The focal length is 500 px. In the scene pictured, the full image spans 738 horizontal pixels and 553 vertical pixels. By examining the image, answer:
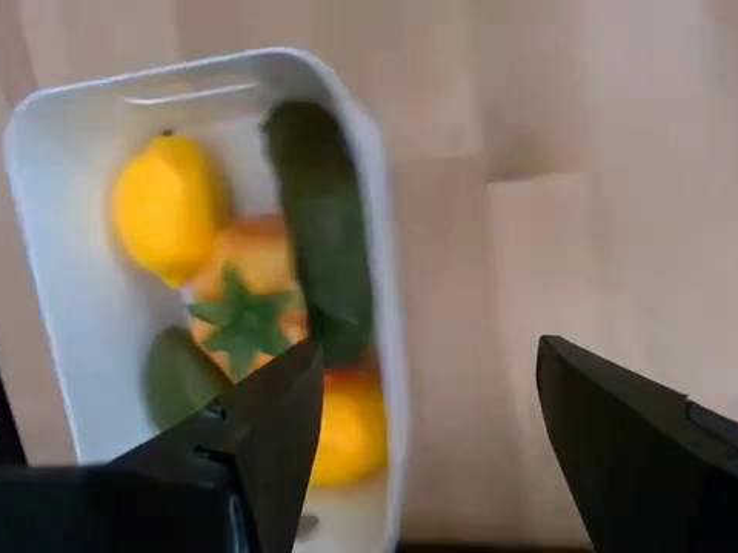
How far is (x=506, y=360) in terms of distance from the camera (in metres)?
0.242

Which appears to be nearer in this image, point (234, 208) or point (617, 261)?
point (617, 261)

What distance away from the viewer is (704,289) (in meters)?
0.213

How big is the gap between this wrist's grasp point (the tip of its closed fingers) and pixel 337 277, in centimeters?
7.6

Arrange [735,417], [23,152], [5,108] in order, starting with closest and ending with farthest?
[23,152] → [735,417] → [5,108]

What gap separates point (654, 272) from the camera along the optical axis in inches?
8.54

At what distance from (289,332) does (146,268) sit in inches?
3.50

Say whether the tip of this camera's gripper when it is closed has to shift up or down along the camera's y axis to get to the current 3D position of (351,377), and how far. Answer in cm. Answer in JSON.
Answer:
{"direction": "down", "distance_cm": 2.5}

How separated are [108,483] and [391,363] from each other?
0.183m

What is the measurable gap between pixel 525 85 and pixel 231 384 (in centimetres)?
18.7

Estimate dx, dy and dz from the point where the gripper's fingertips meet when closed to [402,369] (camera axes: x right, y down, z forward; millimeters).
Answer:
(4, 28, 142)

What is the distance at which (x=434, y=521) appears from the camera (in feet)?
0.881

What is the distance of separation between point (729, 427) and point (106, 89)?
228 millimetres

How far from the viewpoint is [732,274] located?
20.9cm

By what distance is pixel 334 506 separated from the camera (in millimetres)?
219

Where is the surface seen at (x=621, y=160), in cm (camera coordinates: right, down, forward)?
(10.9, -5.0, 21.2)

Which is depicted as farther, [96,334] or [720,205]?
[96,334]

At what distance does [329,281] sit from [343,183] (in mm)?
35

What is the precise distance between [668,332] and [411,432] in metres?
0.133

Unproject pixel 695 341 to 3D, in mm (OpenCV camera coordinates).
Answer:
(146, 29, 218)

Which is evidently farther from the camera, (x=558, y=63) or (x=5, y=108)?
(x=5, y=108)

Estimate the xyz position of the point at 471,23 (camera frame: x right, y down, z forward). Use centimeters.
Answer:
(4.5, -11.1, 21.8)

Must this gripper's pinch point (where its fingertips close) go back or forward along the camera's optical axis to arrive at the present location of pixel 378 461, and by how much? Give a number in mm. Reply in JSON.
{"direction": "forward", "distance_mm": 113}

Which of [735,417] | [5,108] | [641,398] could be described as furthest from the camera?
[5,108]

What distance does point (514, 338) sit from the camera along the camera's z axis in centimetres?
23.9

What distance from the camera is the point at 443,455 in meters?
0.260

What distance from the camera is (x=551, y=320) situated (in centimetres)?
23.3
